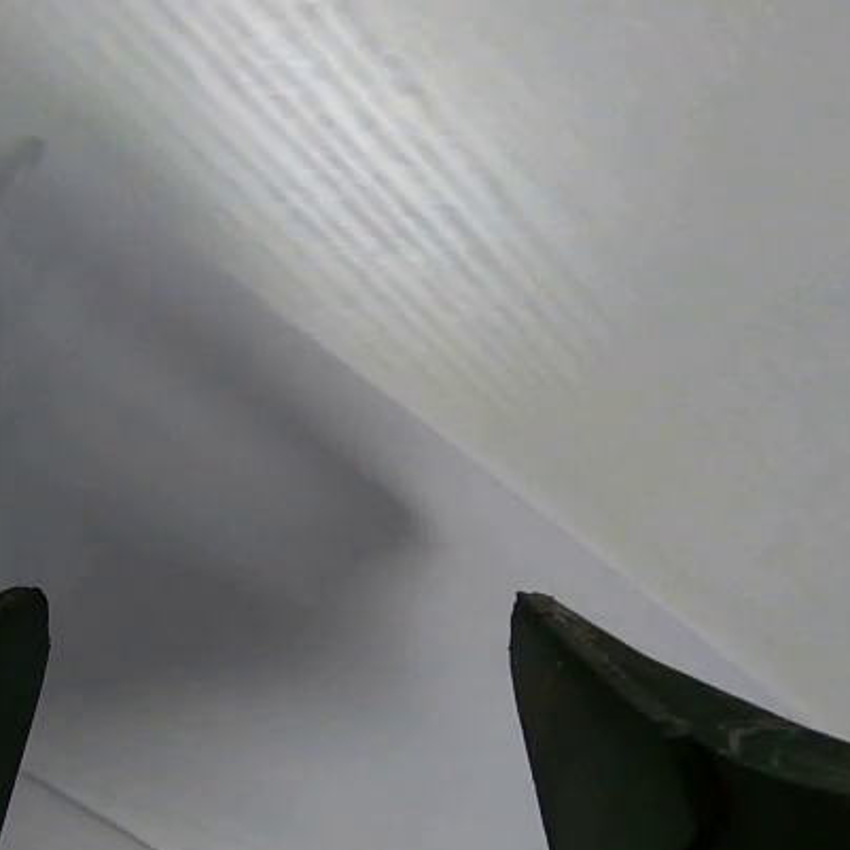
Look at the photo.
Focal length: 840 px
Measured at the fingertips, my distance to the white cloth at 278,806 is 9.2 cm.
